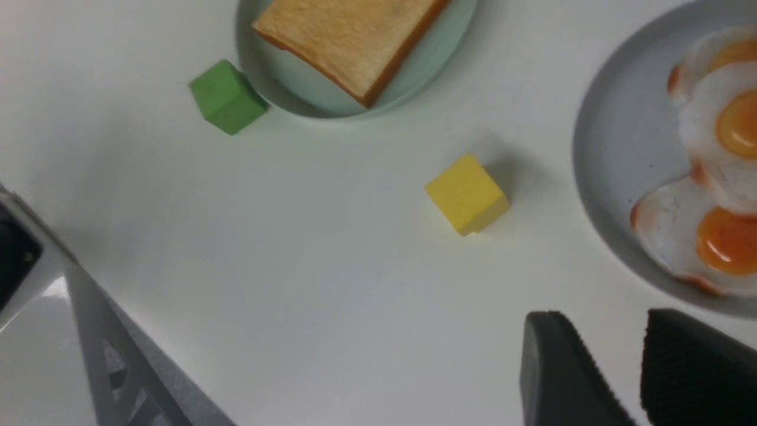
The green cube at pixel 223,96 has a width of 4 cm.
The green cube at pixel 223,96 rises 3 cm from the tabletop.
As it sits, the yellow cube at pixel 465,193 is 4 cm tall.
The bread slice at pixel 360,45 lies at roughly 37 cm from the camera.
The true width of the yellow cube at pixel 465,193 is 3 cm.
